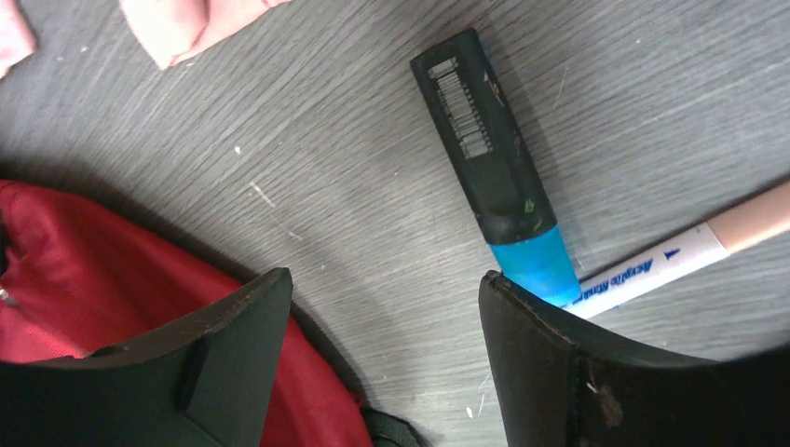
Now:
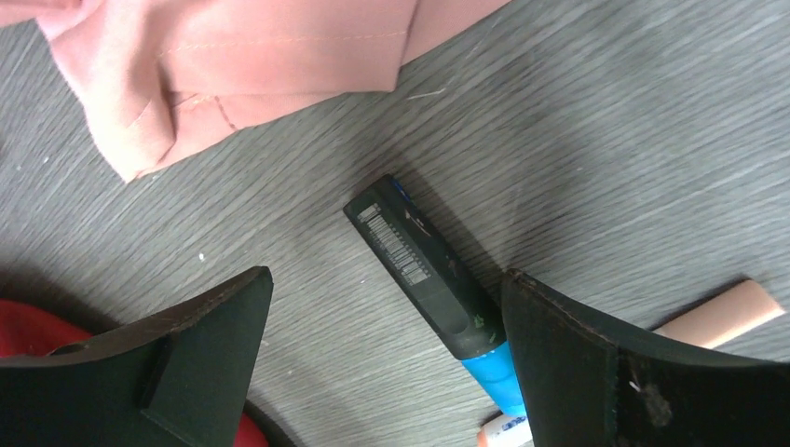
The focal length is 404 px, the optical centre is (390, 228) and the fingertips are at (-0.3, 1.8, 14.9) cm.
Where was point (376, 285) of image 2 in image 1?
[411, 176]
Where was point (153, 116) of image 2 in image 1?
out of view
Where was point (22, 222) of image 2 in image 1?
[68, 116]
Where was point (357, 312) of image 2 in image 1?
[389, 206]
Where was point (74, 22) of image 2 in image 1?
out of view
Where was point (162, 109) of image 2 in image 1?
out of view
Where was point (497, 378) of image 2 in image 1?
[530, 269]
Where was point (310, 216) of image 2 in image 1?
[345, 103]
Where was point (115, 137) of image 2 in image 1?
[149, 15]
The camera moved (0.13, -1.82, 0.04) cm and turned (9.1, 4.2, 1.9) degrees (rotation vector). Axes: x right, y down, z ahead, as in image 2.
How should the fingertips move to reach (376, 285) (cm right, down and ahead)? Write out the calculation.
In image 1: (411, 176)
Lens distortion: small
With the camera's turn undone = (411, 176) rotated by (-9.1, -4.2, -1.9) degrees = (381, 240)
Parallax in y = 240 - 285 = -45 px
Pixels from centre = 240 - 228 = 12 px
Depth = (focal length * move down - pixels from centre * move ahead) / parallax = (404 * (-1.82) - 12 * 0.04) / (-45) = (-735.28 - 0.48) / (-45) = -735.76 / (-45) = 16.4 cm
Right of the camera = (x - centre x) * depth / focal length = (376 - 390) * 16.4 / 404 = -0.6 cm
Down from the camera = (y - centre y) * depth / focal length = (285 - 228) * 16.4 / 404 = 2.3 cm
Offset = (right, down, depth) - fingertips = (-0.6, 2.3, 16.4) - (-0.3, 1.8, 14.9) = (-0.3, 0.5, 1.5) cm
Would closing now pinch that exact spot? maybe
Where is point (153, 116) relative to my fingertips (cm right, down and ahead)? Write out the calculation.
In image 1: out of view, so can't triangulate
Depth by eye ≈ 14.7 cm
Right of the camera = (x - centre x) * depth / focal length = (153 - 390) * 14.7 / 404 = -8.6 cm
Down from the camera = (y - centre y) * depth / focal length = (116 - 228) * 14.7 / 404 = -4.1 cm
Offset = (right, down, depth) - fingertips = (-8.6, -4.1, 14.7) - (-0.3, 1.8, 14.9) = (-8.3, -5.9, -0.2) cm
Would closing now pinch that exact spot? no
